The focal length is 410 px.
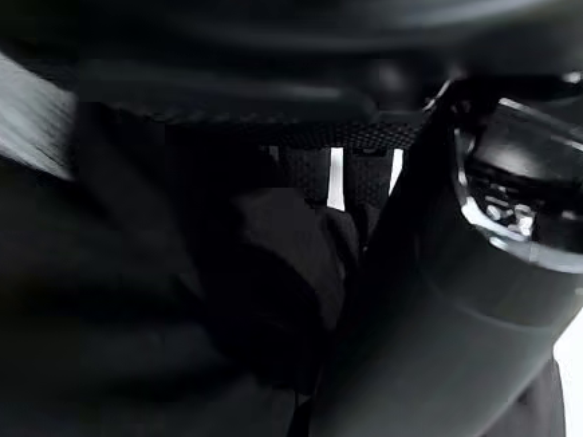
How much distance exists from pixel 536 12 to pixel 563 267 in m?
0.031

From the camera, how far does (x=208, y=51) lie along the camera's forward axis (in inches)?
2.23

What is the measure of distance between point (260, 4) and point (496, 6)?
27mm

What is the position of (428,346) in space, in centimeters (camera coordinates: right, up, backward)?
(2.2, -2.0, -6.1)

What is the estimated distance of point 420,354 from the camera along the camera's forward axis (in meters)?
0.063

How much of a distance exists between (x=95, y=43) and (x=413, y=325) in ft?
0.196

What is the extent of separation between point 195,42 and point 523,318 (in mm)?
58

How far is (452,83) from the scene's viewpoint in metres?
0.058

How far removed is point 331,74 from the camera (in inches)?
2.24

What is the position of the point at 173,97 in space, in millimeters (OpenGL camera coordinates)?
(-17, 18, -65)

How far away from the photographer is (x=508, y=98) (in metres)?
0.053

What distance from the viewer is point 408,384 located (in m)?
0.066

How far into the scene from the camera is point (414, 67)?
0.178 ft

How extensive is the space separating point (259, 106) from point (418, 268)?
0.035 metres

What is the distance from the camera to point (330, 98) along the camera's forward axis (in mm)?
61

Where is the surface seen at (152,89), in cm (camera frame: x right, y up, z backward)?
(-2.0, 1.9, -6.4)

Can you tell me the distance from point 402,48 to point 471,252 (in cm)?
2.8

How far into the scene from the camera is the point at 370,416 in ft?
0.240
